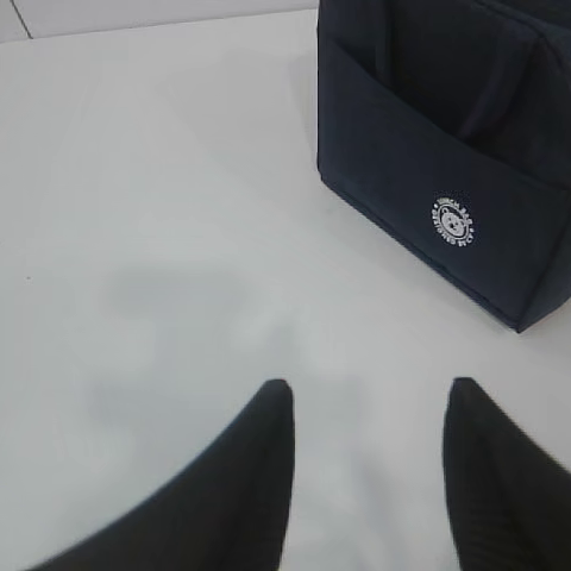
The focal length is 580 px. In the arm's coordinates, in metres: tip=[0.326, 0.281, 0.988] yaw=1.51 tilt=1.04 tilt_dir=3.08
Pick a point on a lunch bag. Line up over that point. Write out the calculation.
Lunch bag: at (499, 130)
Spot straight below the gripper: below the image
Error right in the image ~ 0.070 m
Error up in the image ~ 0.201 m
Image right, in the arm's axes = (cos(yaw), sin(yaw)) = (cos(1.51), sin(1.51)) = (0.061, 0.998)
Image up, in the arm's axes = (-sin(yaw), cos(yaw)) = (-0.998, 0.061)
Move = error right * image right + error up * image up = 0.070 * (0.061, 0.998) + 0.201 * (-0.998, 0.061) = (-0.196, 0.082) m
New position = tip + move = (0.326, 0.281) + (-0.196, 0.082) = (0.130, 0.363) m
Distance to move = sqrt((-0.196)**2 + 0.082**2) = 0.212 m
Lined up to begin with (within 0.02 m)? 0.212 >= 0.02, so no
